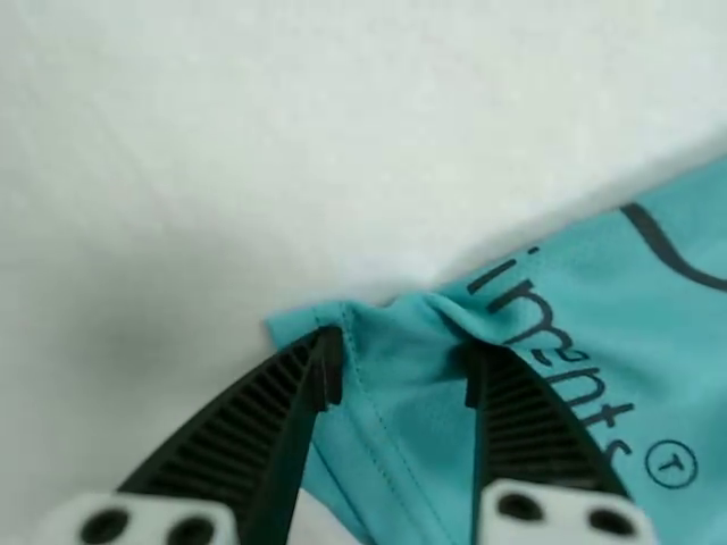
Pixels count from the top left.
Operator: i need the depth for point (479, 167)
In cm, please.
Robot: 12.6
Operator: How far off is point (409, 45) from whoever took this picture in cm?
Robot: 11.7
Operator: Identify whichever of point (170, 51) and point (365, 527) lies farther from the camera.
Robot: point (365, 527)
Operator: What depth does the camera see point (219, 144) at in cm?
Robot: 12.6
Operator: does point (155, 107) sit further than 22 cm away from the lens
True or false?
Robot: False
